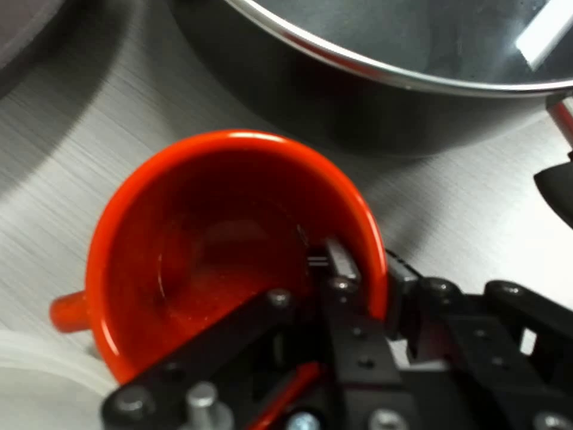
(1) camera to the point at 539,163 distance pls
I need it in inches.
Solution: 10.0 inches.
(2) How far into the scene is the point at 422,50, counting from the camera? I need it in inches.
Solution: 10.2 inches.
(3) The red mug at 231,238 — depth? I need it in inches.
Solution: 8.3 inches.
